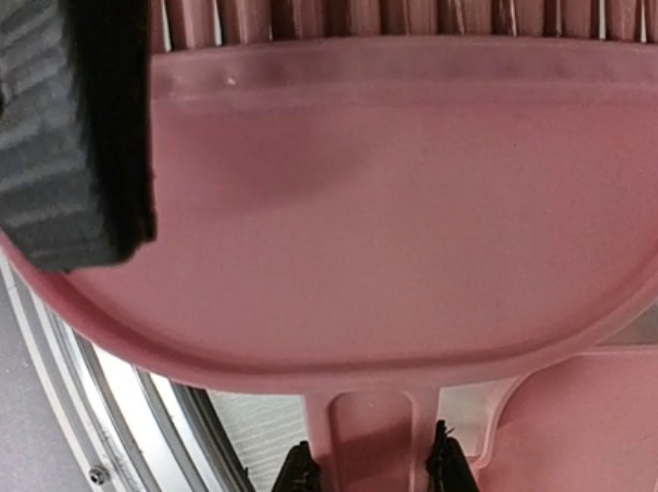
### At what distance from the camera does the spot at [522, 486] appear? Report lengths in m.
0.23

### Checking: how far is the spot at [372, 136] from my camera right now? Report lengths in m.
0.06

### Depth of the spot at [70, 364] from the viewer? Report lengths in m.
0.27

